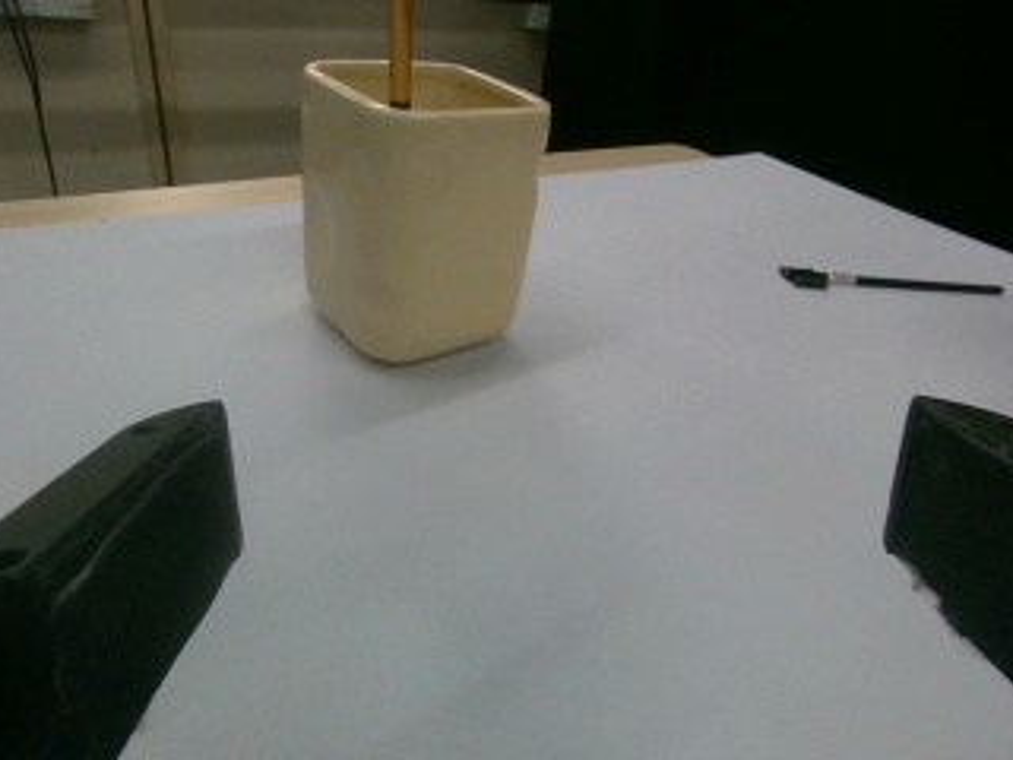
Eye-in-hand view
**the cup @ (x=422, y=207), width
Use centimetres.**
~10 cm

**depth from camera for the brush @ (x=891, y=286)
Use centimetres.**
~45 cm

**What's the depth to the cup @ (x=422, y=207)? Use centimetres.**
~26 cm

